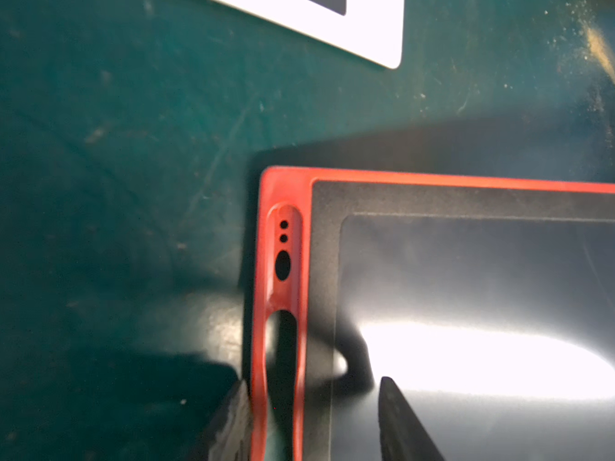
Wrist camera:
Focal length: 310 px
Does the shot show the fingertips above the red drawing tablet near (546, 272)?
Nope.
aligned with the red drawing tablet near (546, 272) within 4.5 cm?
nope
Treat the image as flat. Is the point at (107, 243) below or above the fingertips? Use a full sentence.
The point at (107, 243) appears above the fingertips in the image.
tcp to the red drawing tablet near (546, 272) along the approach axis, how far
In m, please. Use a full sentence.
Looking down the gripper's axis, the fingertips are behind the red drawing tablet near (546, 272) by 0.029 m.
